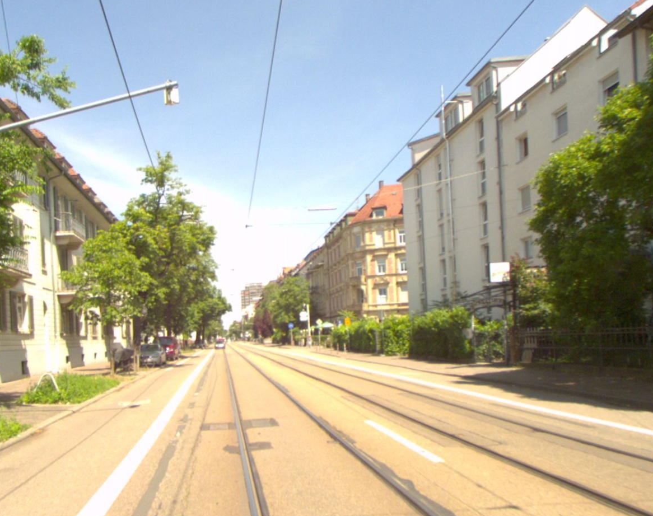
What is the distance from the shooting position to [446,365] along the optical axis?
23586mm

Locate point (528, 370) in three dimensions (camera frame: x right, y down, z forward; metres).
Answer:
(6.79, 4.00, 18.71)

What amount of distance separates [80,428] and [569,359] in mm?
15442

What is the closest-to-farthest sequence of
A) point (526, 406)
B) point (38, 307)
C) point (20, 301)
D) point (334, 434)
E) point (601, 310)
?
point (334, 434) → point (526, 406) → point (601, 310) → point (20, 301) → point (38, 307)

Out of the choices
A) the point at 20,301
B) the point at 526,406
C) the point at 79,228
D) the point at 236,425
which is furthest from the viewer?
the point at 79,228

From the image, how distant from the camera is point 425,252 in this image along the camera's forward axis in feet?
146

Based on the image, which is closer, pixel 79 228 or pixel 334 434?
pixel 334 434

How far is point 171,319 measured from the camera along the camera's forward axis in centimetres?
4411

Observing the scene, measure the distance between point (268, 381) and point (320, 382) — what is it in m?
2.18

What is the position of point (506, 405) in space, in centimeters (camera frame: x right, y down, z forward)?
(372, 318, 1126)

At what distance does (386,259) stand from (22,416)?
5783cm

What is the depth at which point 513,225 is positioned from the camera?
32.3 metres

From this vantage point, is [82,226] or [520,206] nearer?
[82,226]

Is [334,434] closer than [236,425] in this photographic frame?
Yes

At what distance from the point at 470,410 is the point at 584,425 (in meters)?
2.04

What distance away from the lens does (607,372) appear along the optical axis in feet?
53.5

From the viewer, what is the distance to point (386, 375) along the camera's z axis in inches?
746

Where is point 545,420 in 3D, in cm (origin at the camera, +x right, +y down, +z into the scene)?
(377, 291, 945)

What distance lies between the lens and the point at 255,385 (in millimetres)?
16358

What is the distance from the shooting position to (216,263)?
44359 millimetres

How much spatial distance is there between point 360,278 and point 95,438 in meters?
58.8

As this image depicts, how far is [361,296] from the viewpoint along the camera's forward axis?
68.5 metres

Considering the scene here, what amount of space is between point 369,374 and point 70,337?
59.9ft
